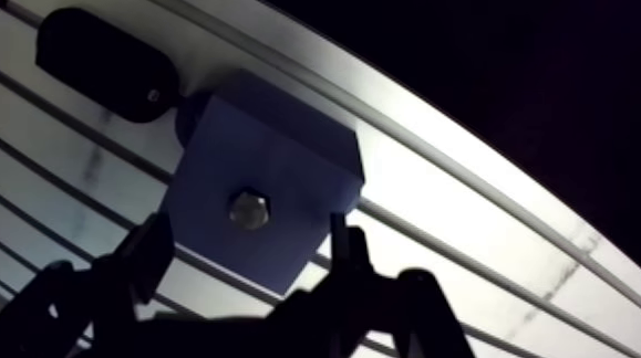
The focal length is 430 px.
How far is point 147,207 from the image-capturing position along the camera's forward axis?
0.883 feet

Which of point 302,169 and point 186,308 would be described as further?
point 186,308

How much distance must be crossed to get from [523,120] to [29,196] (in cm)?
35.3

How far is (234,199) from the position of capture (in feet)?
0.60

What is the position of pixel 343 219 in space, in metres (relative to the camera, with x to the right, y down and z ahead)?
(0.009, 0.016, 0.168)

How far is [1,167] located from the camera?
259 millimetres

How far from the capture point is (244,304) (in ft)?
0.98

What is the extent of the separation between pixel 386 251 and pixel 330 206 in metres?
0.10

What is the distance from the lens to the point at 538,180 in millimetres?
255

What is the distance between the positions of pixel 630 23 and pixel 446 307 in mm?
242

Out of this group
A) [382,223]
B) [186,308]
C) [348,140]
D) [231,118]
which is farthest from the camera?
[186,308]

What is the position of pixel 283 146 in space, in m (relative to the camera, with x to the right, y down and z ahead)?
(-0.015, -0.014, 0.176)

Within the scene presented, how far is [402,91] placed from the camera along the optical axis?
0.23 meters

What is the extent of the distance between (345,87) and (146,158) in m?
0.13

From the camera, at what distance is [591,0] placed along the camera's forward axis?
207 millimetres

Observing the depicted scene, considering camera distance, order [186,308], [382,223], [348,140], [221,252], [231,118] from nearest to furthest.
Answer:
[231,118] → [221,252] → [348,140] → [382,223] → [186,308]

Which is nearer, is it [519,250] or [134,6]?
[134,6]

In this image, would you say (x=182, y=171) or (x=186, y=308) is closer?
(x=182, y=171)

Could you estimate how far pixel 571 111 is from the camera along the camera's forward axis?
0.24 m

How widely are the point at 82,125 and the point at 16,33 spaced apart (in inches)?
3.29

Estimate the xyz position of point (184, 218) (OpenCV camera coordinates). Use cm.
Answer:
(-6.3, 1.8, 19.0)

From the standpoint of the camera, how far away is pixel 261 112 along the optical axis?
0.604 feet

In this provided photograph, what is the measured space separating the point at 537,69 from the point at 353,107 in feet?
0.38
